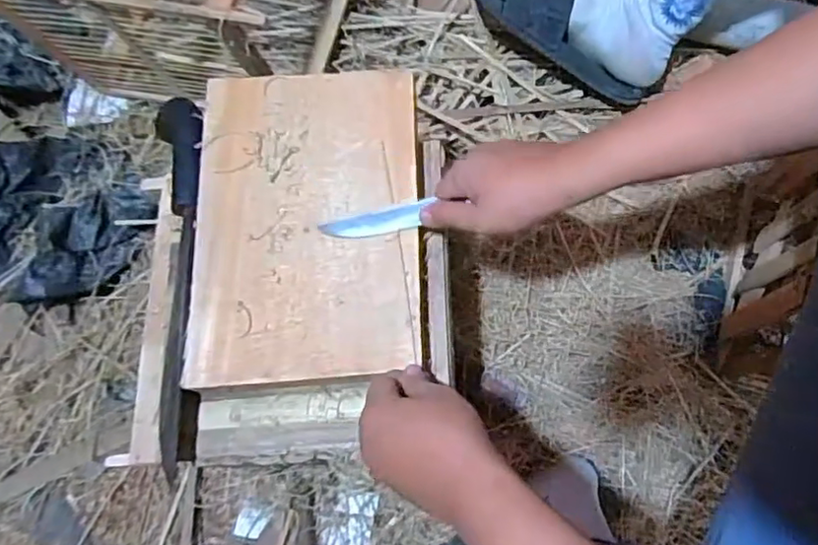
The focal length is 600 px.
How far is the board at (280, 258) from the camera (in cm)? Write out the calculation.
Edges: (302, 75), (302, 384)
Physical span ≈ 27.0 cm
Apparent span = 384 − 75 = 309 px
Depth = focal length × physical span / apparent span = 600 × 27.0 / 309 = 52.4 cm
